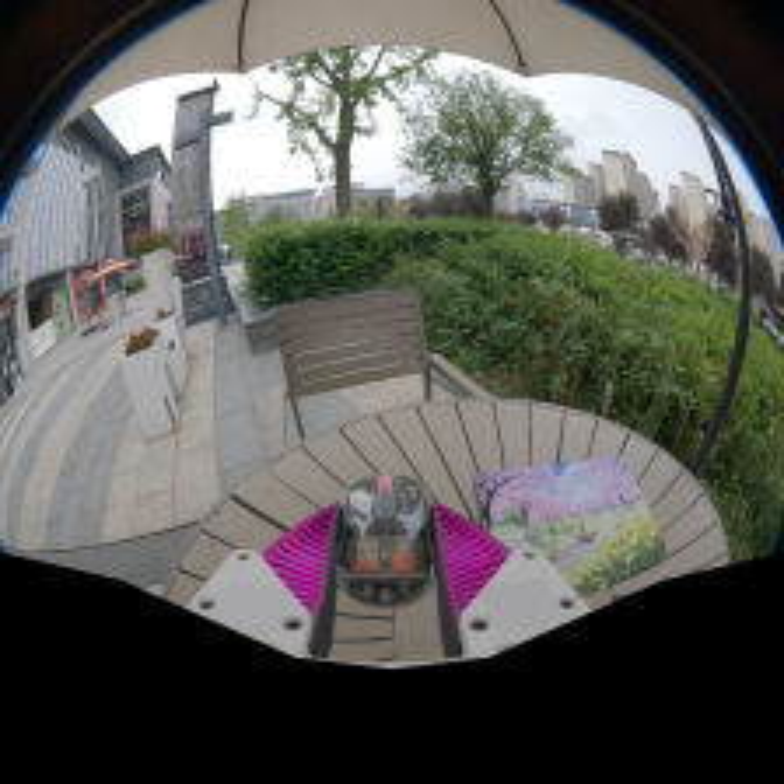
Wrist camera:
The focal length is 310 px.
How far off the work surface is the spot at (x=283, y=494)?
Relative to the work surface, the height of the spot at (x=283, y=494) is 0.0 centimeters.
